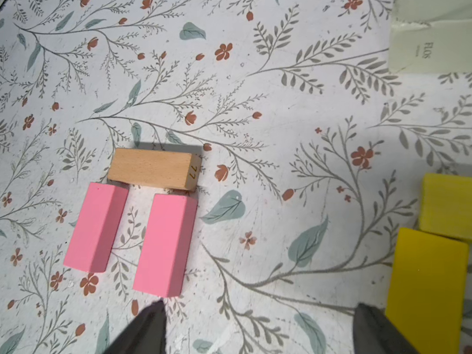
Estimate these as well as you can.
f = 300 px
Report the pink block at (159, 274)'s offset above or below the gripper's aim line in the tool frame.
63 mm down.
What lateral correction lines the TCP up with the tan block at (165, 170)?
73 mm left.
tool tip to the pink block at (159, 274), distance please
119 mm.
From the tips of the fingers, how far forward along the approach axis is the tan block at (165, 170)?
126 mm.
